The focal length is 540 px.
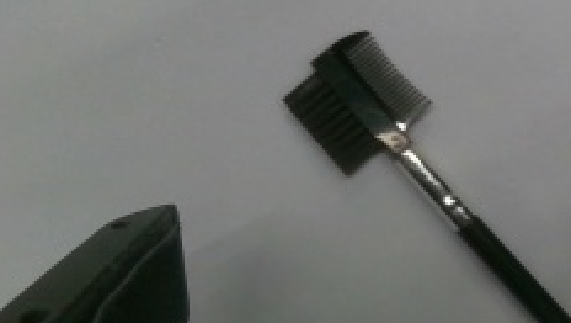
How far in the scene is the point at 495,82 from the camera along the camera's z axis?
121 mm

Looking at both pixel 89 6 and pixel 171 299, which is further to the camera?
pixel 89 6

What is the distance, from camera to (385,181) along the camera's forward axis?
0.392 ft

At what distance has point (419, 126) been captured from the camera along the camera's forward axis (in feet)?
0.397

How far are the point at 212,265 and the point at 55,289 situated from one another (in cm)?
5.4

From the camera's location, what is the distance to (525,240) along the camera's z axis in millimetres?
113

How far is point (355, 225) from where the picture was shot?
11.8 centimetres

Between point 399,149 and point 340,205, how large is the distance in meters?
0.019

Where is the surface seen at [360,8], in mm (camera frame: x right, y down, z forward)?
(18, -36, 128)

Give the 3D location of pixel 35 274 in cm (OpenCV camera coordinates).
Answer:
(-5.5, 2.5, 12.5)

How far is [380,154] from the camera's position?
120 mm

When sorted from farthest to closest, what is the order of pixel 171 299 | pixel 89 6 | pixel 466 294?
pixel 89 6 → pixel 466 294 → pixel 171 299

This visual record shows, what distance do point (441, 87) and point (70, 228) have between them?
90 mm

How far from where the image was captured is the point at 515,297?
111 mm

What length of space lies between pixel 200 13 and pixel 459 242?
8.0 centimetres

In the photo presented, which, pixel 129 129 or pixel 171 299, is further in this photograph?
pixel 129 129

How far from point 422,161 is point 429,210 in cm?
1.1

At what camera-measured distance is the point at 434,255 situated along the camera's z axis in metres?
0.115

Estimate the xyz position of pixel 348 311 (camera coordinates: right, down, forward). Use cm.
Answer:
(1.4, 3.3, 11.5)

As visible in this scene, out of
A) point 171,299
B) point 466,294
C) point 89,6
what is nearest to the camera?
point 171,299

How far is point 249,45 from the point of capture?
12.9cm

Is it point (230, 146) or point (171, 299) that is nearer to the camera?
point (171, 299)

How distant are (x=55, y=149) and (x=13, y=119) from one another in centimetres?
1.2
